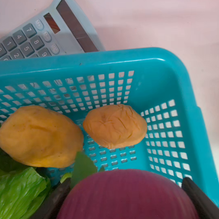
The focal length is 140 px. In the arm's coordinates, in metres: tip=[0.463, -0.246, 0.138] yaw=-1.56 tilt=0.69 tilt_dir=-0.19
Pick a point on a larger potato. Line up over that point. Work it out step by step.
Larger potato: pixel (40, 137)
Where the gripper would land: (112, 161)
Offset right in the picture ~ -0.081 m
Offset up in the picture ~ 0.033 m
Picture right, in the arm's axes = (cos(yaw), sin(yaw)) = (cos(-1.56), sin(-1.56)) = (0.011, -1.000)
Picture up, in the arm's axes = (-sin(yaw), cos(yaw)) = (1.000, 0.011)
Move = offset right * picture right + offset up * picture up = -0.081 * (0.011, -1.000) + 0.033 * (1.000, 0.011) = (0.032, 0.081) m
Goal = tip + move = (0.463, -0.246) + (0.032, 0.081) = (0.495, -0.165) m
Distance to move = sqrt(0.032**2 + 0.081**2) = 0.087 m
Lined up before the move (within 0.02 m)? 0.087 >= 0.02, so no
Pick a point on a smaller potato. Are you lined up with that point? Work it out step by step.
Smaller potato: pixel (115, 126)
Where the gripper would land: (112, 161)
Offset right in the picture ~ -0.003 m
Offset up in the picture ~ 0.045 m
Picture right, in the arm's axes = (cos(yaw), sin(yaw)) = (cos(-1.56), sin(-1.56)) = (0.011, -1.000)
Picture up, in the arm's axes = (-sin(yaw), cos(yaw)) = (1.000, 0.011)
Move = offset right * picture right + offset up * picture up = -0.003 * (0.011, -1.000) + 0.045 * (1.000, 0.011) = (0.045, 0.003) m
Goal = tip + move = (0.463, -0.246) + (0.045, 0.003) = (0.508, -0.243) m
Distance to move = sqrt(0.045**2 + 0.003**2) = 0.045 m
Lined up (within 0.02 m)? 0.045 >= 0.02, so no
